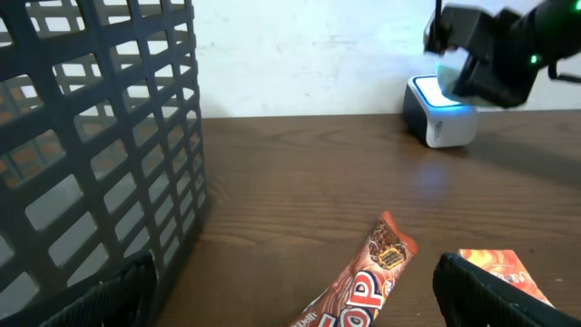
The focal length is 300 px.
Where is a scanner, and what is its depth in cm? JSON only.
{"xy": [439, 114], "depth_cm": 45.0}
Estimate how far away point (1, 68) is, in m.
0.097
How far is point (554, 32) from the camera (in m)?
0.255
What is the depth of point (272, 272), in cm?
28.9
